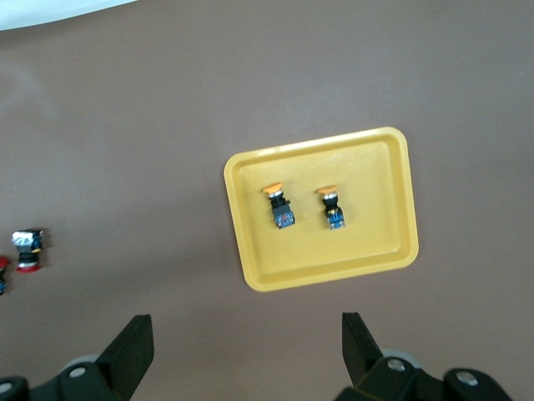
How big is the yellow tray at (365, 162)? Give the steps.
Actual span ≈ 33.1 cm
Edges: (234, 225), (412, 194)
Span in pixels = √((412 - 234)² + (225 - 194)²) = 181 px
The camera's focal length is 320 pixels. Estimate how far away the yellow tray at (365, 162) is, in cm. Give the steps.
Distance from the camera = focal length × actual span / span in pixels = 320 × 33.1 / 181 = 58.5 cm
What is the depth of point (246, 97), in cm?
58.9
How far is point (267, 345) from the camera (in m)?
0.659
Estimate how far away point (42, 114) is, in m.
0.591
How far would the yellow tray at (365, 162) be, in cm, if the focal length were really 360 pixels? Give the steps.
Distance from the camera = focal length × actual span / span in pixels = 360 × 33.1 / 181 = 65.8 cm
